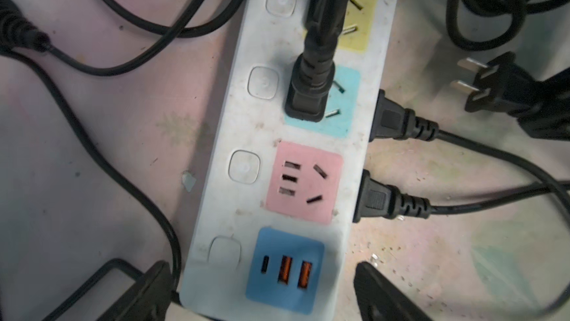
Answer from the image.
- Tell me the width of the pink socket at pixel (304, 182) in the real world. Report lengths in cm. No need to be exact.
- 3 cm
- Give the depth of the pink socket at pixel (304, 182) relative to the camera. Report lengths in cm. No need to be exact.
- 11 cm
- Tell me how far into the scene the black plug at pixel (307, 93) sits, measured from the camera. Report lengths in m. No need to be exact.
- 0.09 m
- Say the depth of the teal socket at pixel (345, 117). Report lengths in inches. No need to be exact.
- 4 in
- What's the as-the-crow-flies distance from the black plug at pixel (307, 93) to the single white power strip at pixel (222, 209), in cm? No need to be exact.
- 7 cm
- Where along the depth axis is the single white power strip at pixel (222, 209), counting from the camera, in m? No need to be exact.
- 0.11 m
